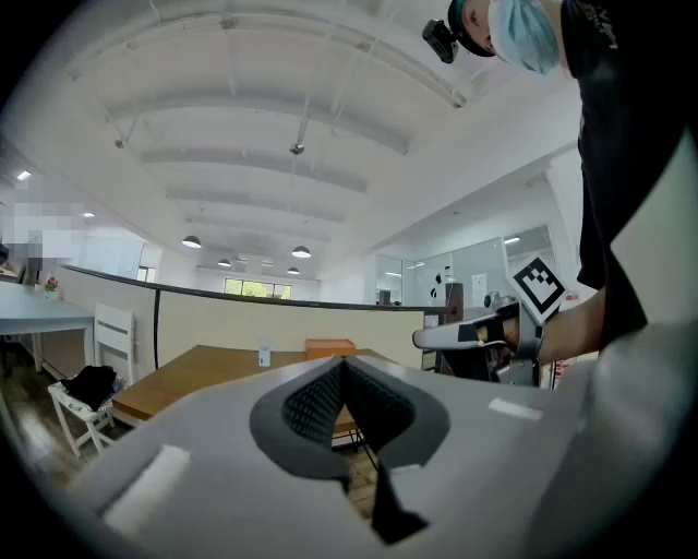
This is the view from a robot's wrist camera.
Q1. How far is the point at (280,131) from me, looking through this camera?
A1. It's roughly 222.2 centimeters from the lens.

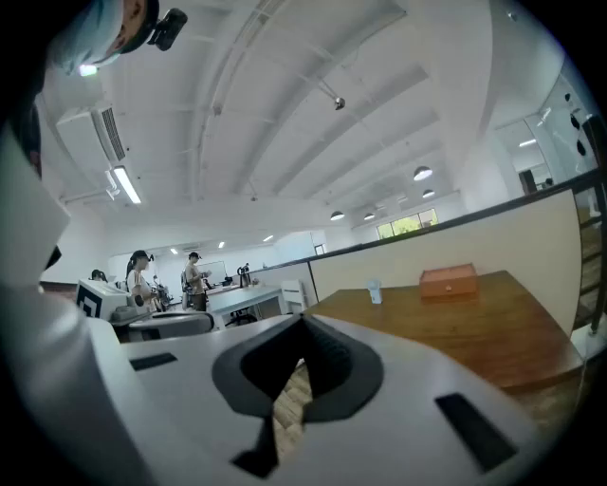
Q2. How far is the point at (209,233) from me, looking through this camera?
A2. It's roughly 376.5 centimeters from the lens.

